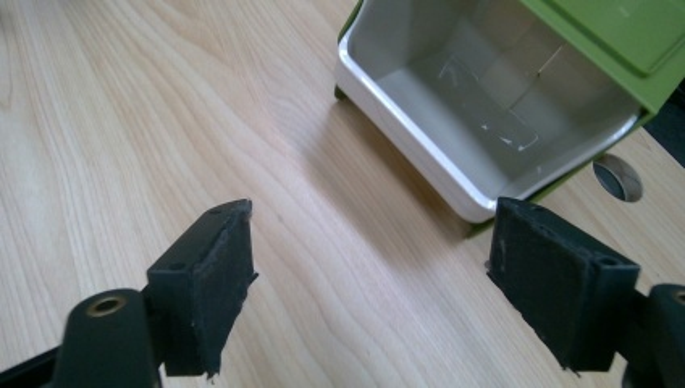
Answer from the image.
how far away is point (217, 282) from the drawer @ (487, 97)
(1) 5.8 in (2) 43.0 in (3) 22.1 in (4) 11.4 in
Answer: 4
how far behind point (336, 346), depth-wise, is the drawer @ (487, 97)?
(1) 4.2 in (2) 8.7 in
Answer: 1
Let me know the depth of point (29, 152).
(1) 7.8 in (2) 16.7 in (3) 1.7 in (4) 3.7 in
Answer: 1
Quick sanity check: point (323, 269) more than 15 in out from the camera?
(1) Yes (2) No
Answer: 2
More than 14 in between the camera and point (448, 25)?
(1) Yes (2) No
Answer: 2
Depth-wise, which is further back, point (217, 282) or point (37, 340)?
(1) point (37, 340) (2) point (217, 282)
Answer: 1
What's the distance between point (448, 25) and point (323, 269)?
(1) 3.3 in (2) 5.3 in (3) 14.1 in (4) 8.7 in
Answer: 4
